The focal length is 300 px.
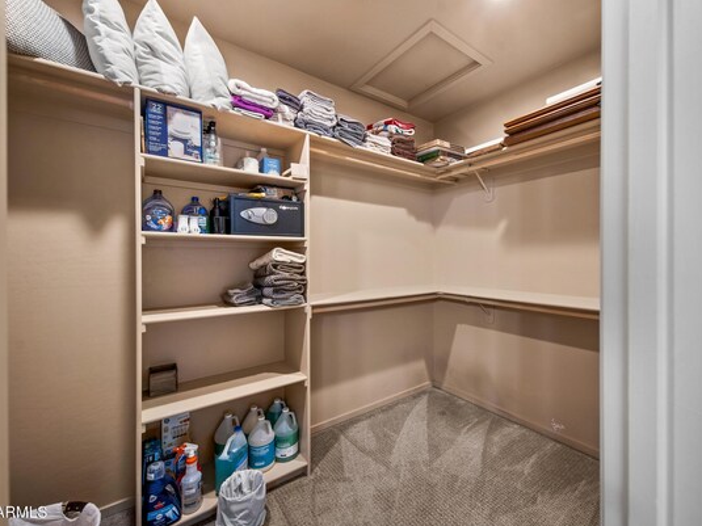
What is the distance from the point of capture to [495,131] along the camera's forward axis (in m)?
2.24

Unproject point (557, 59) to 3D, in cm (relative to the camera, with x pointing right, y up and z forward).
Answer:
(131, 129, 179)

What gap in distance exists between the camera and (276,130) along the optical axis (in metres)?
1.65

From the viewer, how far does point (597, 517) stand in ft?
4.44

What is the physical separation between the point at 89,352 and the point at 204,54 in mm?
1458

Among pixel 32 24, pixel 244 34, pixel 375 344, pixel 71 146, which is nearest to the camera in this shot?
pixel 32 24

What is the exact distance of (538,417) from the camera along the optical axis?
1968mm

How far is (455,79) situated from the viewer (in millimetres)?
2042

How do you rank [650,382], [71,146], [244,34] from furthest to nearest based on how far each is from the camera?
[244,34], [71,146], [650,382]

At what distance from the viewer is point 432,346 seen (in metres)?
2.72

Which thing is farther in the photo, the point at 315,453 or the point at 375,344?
the point at 375,344

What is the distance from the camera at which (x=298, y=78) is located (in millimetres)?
2048

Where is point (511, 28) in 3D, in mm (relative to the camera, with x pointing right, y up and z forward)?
(880, 1280, 1560)

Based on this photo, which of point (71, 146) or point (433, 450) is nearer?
point (71, 146)

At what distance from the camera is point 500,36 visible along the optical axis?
1.62 m

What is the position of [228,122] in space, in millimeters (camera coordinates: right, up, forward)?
(-607, 714, 1575)

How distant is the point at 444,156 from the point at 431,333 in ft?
5.04

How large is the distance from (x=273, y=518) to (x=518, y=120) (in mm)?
2416

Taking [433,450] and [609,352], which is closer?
[609,352]

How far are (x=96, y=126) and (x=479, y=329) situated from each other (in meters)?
2.63

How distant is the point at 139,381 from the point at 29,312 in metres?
0.57

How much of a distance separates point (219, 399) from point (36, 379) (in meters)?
0.74

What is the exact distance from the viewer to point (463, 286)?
8.01ft
